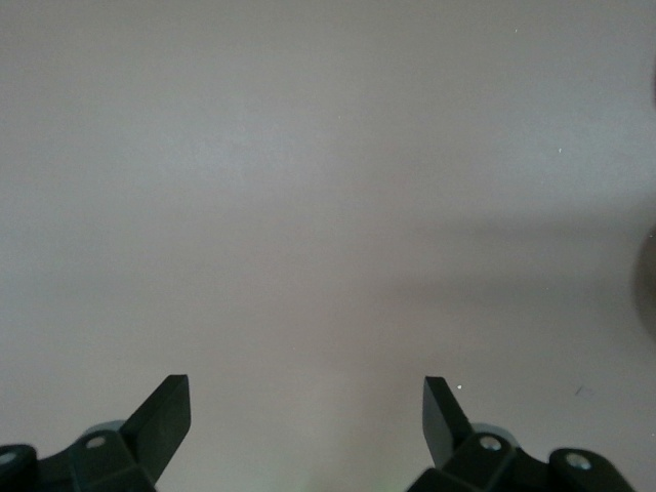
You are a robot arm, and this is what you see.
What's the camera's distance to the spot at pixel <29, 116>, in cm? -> Approximately 62.3 centimeters.
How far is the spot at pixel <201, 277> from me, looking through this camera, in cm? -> Approximately 64.5 centimeters.
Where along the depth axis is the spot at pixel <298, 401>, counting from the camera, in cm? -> Approximately 66.8 centimeters.
